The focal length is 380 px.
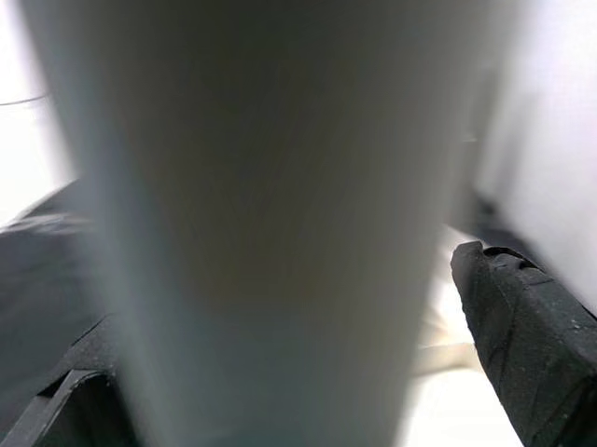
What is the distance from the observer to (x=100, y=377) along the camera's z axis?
0.06 metres

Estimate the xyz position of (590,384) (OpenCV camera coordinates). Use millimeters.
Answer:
(44, 25, 56)

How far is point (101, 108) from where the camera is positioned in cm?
3.9

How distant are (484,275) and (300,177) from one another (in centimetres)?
5.9

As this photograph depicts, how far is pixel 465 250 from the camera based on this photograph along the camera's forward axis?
9.7cm

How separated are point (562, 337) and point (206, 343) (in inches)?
2.22

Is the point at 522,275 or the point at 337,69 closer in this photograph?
the point at 337,69

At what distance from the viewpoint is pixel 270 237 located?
41mm

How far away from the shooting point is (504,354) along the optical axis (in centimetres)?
7.6

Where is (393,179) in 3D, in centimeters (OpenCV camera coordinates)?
(1.0, -0.4, 4.1)

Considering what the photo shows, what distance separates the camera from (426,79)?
3.8cm

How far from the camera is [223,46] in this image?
34mm

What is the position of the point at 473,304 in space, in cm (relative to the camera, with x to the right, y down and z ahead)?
(4.1, 2.1, 8.8)

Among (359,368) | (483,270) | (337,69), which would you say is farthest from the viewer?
(483,270)

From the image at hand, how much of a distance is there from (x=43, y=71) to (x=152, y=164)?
20 millimetres

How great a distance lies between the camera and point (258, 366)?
0.06m

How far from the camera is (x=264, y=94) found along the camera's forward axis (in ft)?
0.12

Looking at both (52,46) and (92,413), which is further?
(92,413)

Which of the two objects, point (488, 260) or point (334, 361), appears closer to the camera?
point (334, 361)

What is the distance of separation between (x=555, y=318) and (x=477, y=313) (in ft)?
0.07

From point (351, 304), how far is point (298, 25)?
1.35 inches

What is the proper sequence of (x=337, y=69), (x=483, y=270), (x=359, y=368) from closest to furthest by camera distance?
1. (x=337, y=69)
2. (x=359, y=368)
3. (x=483, y=270)
